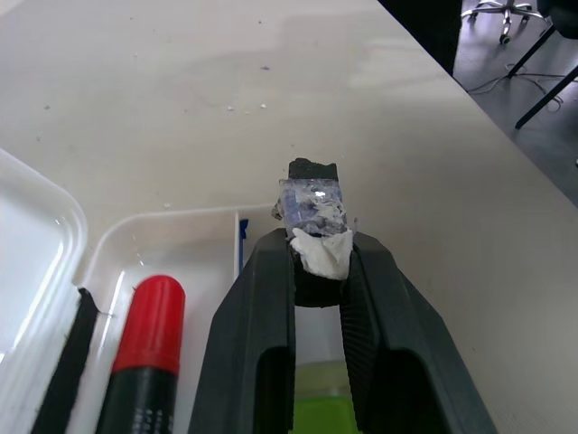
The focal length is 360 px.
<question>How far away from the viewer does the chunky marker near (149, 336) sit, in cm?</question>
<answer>11.0</answer>
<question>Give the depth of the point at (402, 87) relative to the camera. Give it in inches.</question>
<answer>9.8</answer>
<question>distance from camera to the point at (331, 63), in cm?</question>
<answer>27.8</answer>
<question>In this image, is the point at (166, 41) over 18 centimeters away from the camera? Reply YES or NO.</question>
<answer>YES</answer>
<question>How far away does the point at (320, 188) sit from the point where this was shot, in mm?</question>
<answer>100</answer>
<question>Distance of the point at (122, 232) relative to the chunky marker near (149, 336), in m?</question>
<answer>0.058</answer>
